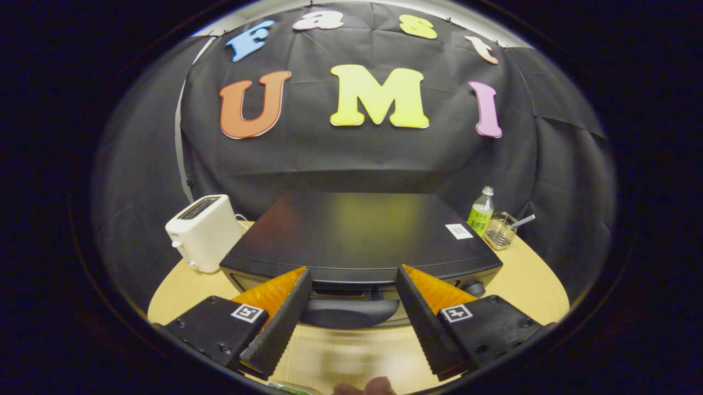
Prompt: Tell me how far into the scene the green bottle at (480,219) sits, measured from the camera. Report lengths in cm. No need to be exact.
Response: Roughly 37 cm.

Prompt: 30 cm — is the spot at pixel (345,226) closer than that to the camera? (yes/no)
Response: yes

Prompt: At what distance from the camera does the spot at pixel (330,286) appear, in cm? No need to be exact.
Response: Around 14 cm.

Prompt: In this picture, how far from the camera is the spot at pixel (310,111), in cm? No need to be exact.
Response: About 54 cm.

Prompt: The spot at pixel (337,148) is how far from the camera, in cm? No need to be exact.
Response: The camera is 59 cm from the spot at pixel (337,148).

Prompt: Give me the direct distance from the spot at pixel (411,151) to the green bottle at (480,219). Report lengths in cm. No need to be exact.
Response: 37 cm

